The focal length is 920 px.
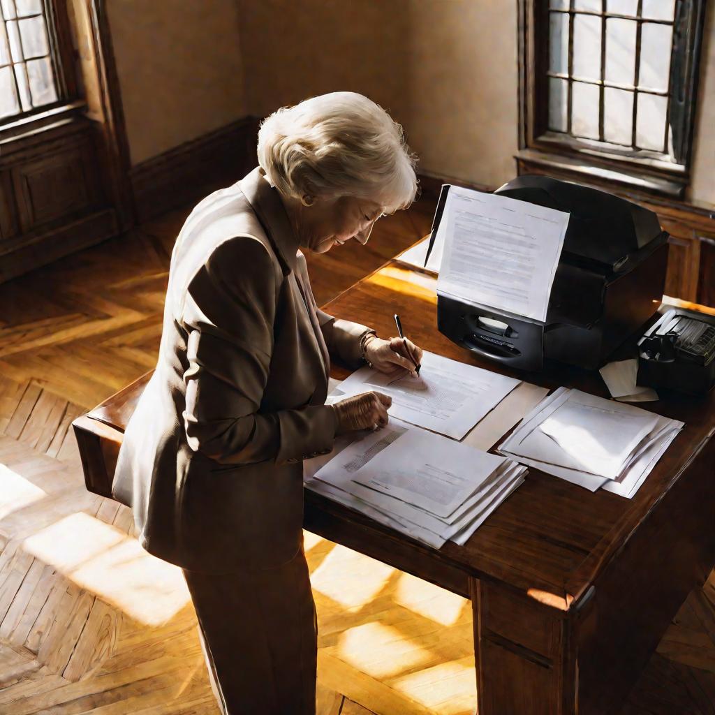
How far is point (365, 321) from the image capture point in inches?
102

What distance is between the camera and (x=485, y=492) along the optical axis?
6.35 ft

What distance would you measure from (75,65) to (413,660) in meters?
4.02

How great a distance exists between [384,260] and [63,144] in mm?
1957

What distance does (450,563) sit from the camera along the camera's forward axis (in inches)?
71.2

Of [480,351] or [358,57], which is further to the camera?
[358,57]

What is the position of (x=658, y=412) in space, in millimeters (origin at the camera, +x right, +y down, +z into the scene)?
(716, 130, 2189)

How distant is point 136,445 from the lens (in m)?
2.07

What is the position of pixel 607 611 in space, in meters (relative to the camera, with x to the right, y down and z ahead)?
(0.55, 0.56, 2.04)

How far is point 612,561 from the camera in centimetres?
179

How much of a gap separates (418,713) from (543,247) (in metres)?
1.32

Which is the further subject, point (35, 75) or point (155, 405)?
point (35, 75)

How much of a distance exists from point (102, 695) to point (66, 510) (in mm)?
932

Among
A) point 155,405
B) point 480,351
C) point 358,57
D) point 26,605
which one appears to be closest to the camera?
point 155,405

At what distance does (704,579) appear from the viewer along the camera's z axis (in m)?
2.75

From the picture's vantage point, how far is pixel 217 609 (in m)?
2.10

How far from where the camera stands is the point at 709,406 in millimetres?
2188

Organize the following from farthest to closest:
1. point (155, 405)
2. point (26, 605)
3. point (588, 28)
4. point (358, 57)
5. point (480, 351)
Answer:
point (358, 57) > point (588, 28) > point (26, 605) > point (480, 351) > point (155, 405)

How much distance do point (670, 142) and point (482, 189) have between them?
1.13m

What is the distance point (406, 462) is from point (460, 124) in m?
3.76

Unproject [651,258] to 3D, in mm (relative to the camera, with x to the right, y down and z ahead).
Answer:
(753, -254, 2363)

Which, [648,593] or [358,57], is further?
[358,57]

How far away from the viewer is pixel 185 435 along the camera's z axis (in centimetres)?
188
